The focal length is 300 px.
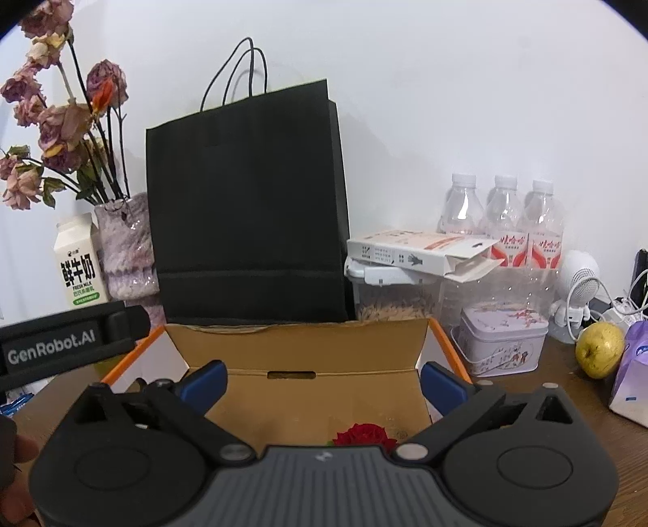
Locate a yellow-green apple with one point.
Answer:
[599, 350]

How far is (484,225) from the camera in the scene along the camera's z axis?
35.5cm

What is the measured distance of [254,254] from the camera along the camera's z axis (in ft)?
1.087

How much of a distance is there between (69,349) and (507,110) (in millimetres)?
506

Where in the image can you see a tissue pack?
(632, 381)

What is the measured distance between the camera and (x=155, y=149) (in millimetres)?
309

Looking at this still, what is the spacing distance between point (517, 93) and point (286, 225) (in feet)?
1.257

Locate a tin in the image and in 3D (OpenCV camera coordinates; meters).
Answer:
(504, 340), at (0.201, 0.054, 0.291)

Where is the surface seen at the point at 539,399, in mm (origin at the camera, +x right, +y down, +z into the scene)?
(64, 32, 69)

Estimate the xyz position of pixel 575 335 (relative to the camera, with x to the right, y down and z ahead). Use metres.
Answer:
(0.375, 0.063, 0.332)

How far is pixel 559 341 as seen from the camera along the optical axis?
34.2 centimetres

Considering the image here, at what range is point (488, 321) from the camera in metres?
0.309

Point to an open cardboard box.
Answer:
[299, 348]

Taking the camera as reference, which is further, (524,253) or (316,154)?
(524,253)

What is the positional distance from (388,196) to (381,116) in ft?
0.368

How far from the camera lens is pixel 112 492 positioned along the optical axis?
0.116 ft

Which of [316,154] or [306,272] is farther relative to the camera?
[306,272]

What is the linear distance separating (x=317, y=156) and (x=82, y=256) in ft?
1.223

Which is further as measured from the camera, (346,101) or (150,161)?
(346,101)

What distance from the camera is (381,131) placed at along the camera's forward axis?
0.360 m

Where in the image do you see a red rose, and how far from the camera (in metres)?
[362, 436], 0.222 metres

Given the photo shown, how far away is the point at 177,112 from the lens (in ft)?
1.262

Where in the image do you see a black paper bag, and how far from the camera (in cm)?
(251, 206), 31.2 cm
